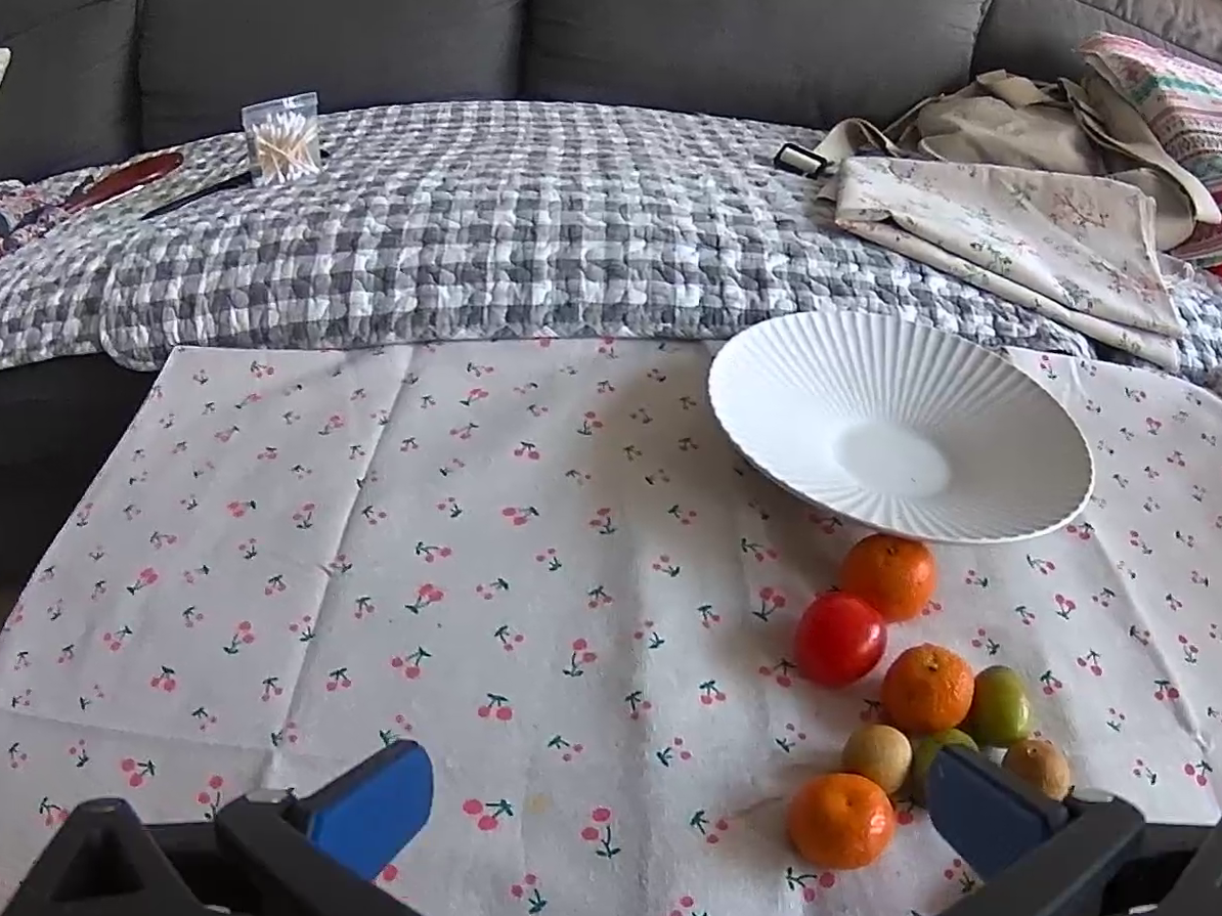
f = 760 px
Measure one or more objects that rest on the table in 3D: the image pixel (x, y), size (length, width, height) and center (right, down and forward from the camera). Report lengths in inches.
1. green fruit: [1000, 714]; [1.1, 0.9, 0.8]; [6.0, 3.9, 10.4] in
2. red tomato: [840, 639]; [1.4, 1.2, 0.9]; [3.6, 3.0, 11.5] in

